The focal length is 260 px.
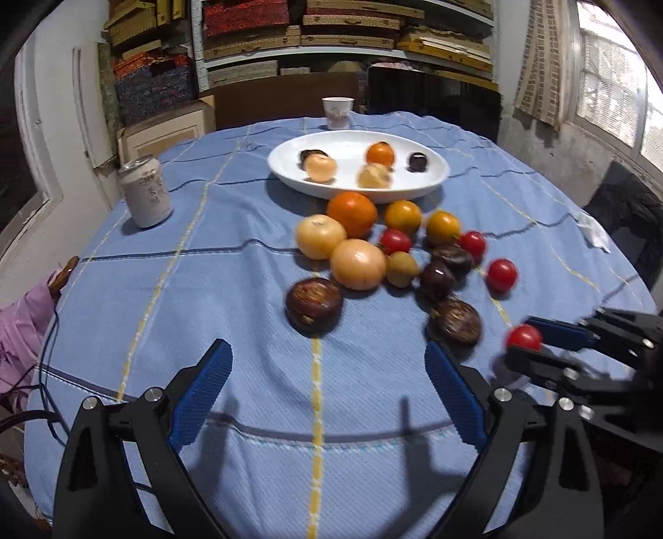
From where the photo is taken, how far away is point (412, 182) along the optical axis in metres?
0.326

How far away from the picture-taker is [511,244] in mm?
242

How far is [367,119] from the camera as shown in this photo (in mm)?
662

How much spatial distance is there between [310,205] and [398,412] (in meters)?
0.241

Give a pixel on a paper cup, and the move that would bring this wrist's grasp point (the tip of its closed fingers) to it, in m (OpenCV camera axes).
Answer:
(338,112), offset (0.025, -0.420, 0.393)

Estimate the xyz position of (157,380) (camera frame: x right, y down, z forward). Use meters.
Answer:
(-0.121, 0.076, 0.140)

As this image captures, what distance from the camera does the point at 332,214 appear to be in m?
0.231

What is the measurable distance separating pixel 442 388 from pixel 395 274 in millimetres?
111

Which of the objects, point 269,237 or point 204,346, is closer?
point 204,346

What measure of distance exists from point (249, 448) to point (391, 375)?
98 millimetres

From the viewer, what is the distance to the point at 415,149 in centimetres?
37.5

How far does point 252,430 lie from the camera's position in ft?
0.401

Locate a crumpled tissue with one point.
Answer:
(595, 232)

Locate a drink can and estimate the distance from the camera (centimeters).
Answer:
[145, 193], 25.0 centimeters

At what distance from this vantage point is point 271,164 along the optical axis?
1.000 feet

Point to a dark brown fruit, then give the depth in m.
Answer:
(314, 305), 0.167 m

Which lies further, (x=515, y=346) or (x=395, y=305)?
(x=395, y=305)

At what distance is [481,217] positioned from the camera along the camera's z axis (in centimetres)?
27.3

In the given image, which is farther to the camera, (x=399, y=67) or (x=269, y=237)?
(x=399, y=67)

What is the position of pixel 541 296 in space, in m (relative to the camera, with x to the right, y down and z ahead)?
(0.209, 0.022, 0.183)

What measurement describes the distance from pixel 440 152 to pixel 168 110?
4.811ft
